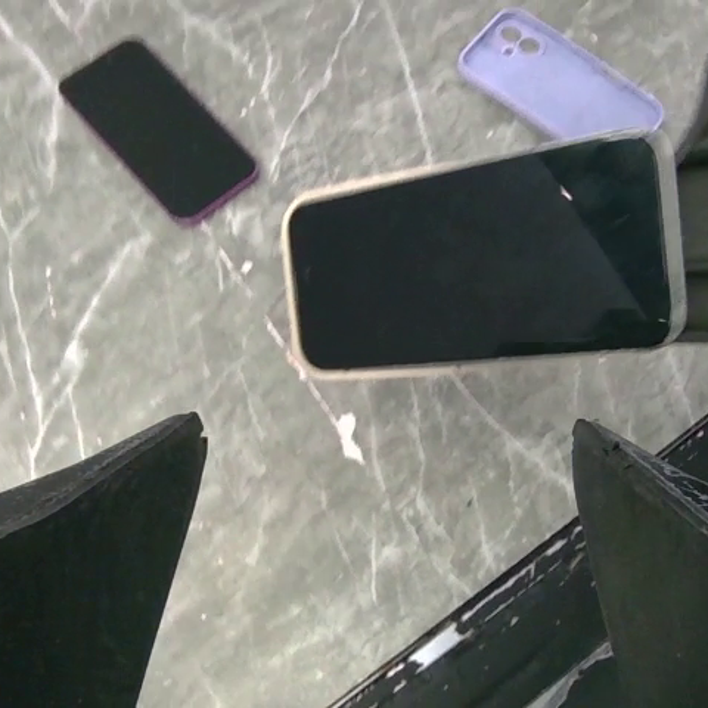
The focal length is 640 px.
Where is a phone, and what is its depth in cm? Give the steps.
Location: (146, 117)
Edges: (123, 162), (194, 97)
Size in the image = √((194 − 123)² + (162 − 97)²) = 96 px
True size ≈ 6.8 cm
Distance from the camera = focal length × true size ÷ size in the image = 640 × 6.8 ÷ 96 = 45.3 cm
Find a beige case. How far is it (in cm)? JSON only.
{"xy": [329, 192], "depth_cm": 25.3}
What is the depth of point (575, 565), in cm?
38.7
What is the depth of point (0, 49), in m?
0.457
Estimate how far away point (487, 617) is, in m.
0.374
